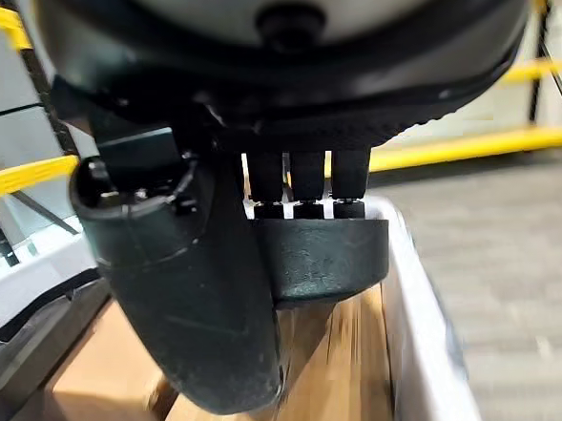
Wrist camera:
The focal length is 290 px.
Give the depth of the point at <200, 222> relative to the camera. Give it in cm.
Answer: 6 centimetres
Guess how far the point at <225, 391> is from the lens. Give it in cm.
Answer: 8 centimetres
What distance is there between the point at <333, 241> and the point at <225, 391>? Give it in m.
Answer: 0.06 metres
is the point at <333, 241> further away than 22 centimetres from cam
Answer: no
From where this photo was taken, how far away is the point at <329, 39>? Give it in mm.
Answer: 48 millimetres
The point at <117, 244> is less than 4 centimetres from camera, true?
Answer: no
